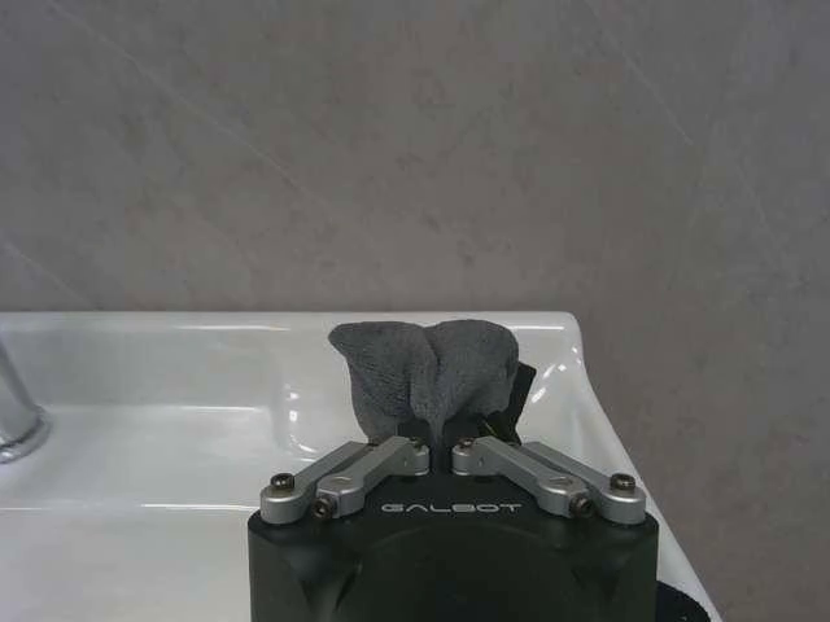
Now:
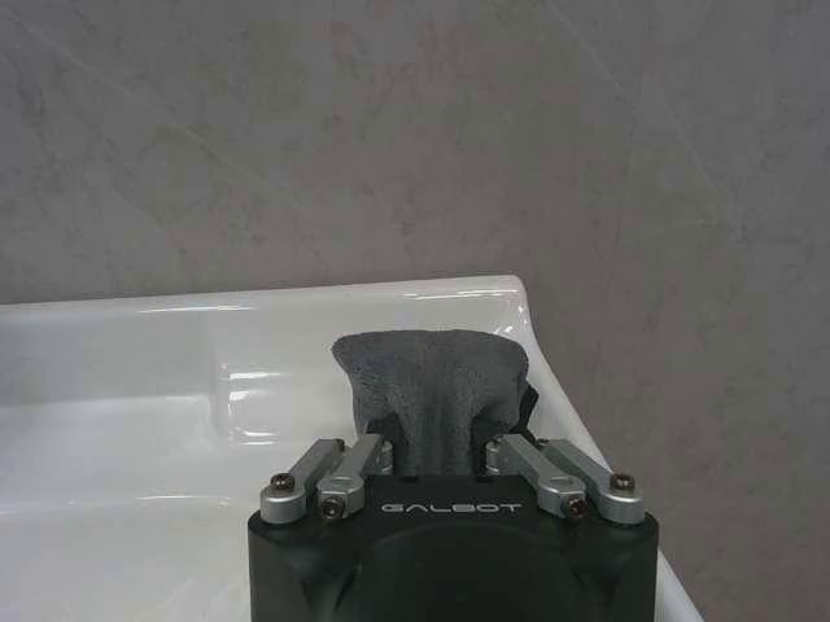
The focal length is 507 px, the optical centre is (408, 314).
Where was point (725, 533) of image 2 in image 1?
[758, 574]
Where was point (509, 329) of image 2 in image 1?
[561, 368]
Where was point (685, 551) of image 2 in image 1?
[715, 589]
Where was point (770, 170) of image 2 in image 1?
out of view
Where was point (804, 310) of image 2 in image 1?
out of view
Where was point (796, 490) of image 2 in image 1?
out of view
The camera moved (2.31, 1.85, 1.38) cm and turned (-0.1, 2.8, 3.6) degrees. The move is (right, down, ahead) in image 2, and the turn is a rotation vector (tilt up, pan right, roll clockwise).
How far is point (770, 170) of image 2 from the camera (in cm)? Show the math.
Same point in image 1: out of view, so can't triangulate
Depth: about 34.0 cm
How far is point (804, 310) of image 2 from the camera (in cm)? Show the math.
Same point in image 1: out of view, so can't triangulate
Depth: about 40.1 cm
